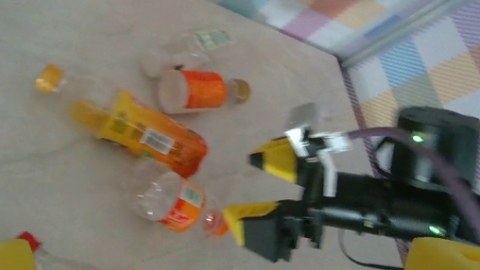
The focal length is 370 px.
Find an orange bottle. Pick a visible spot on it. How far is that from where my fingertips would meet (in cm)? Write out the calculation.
Where the fingertips would meet: pixel (219, 258), depth: about 9.3 cm
Orange bottle: pixel (105, 109), depth: about 39.6 cm
Ahead = object depth - fingertip depth = 39.6 - 9.3 = 30.3 cm
Right of the fingertips: about -11.9 cm
Down from the fingertips: about -4.4 cm
Total distance = sqrt(ahead^2 + right^2 + down^2) = sqrt(30.3^2 + (-11.9)^2 + (-4.4)^2) = 32.8 cm
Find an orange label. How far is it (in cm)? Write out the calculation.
Pixel: (206, 84)
Edge pixels: (203, 72), (203, 107)
Apparent size = 107 - 72 = 35 px
True size: about 4.8 cm
Depth = focal length * true size / apparent size = 370 * 4.8 / 35 = 50.7 cm
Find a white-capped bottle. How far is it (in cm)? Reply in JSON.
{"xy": [194, 50], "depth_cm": 52.6}
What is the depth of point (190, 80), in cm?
47.8
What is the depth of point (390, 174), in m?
0.345
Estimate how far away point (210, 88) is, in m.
0.503
